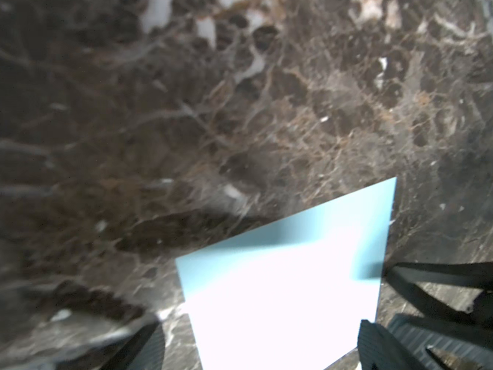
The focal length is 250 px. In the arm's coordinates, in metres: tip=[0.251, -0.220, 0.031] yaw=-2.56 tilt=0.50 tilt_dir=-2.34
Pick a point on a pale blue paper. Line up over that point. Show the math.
Pale blue paper: at (281, 299)
Where the gripper would land: (239, 300)
Error right in the picture ≈ 0.023 m
Error up in the picture ≈ -0.009 m
Picture right, in the arm's axes = (cos(yaw), sin(yaw)) = (cos(-2.56), sin(-2.56)) = (-0.836, -0.549)
Picture up, in the arm's axes = (-sin(yaw), cos(yaw)) = (0.549, -0.836)
Move = error right * picture right + error up * picture up = 0.023 * (-0.836, -0.549) + (-0.009) * (0.549, -0.836) = (-0.024, -0.005) m
Goal = tip + move = (0.251, -0.220) + (-0.024, -0.005) = (0.227, -0.225) m
Distance to move = sqrt((-0.024)^2 + (-0.005)^2) = 0.025 m
Lined up before moving (within 0.02 m)? 0.025 >= 0.02, so no
